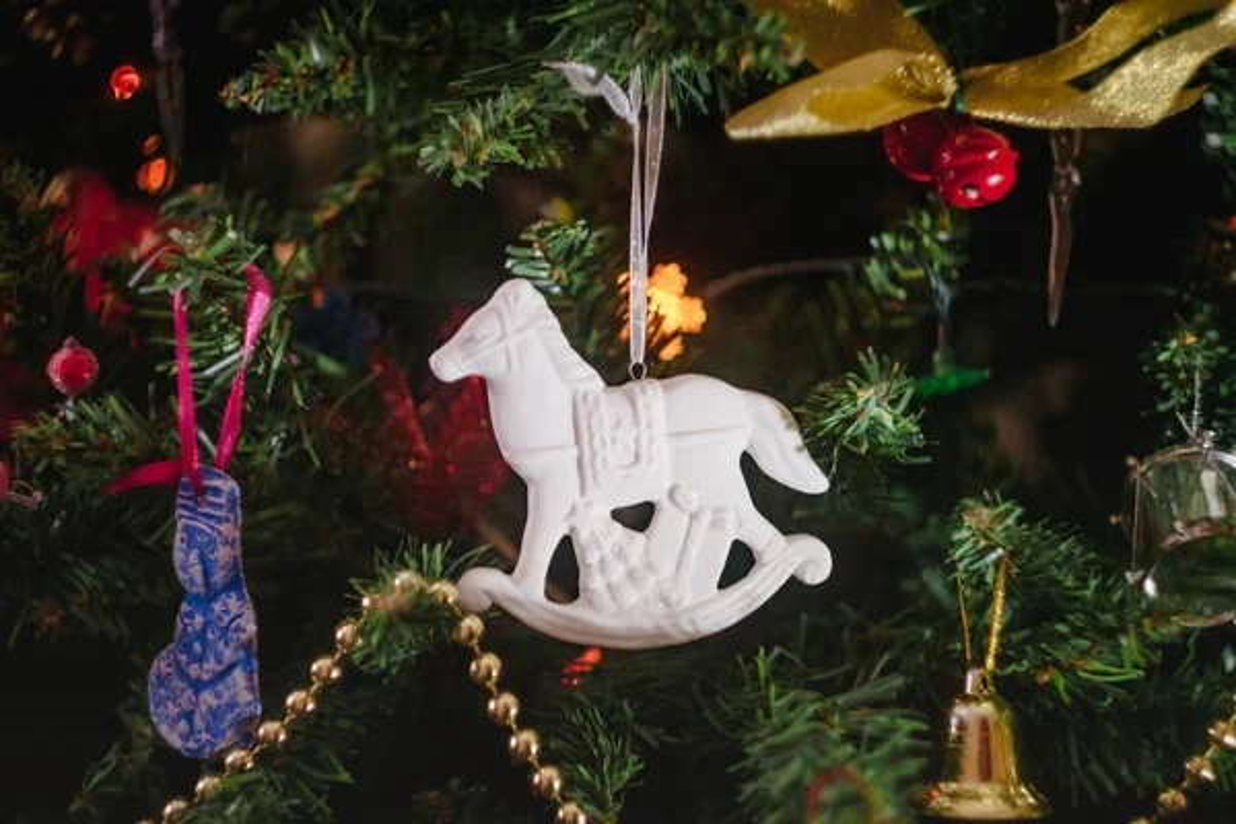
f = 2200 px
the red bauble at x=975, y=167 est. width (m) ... 0.018
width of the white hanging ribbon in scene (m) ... 0.005
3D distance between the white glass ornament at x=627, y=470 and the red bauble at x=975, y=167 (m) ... 0.098
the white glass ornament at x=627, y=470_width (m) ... 0.087
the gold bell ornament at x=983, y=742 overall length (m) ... 0.057
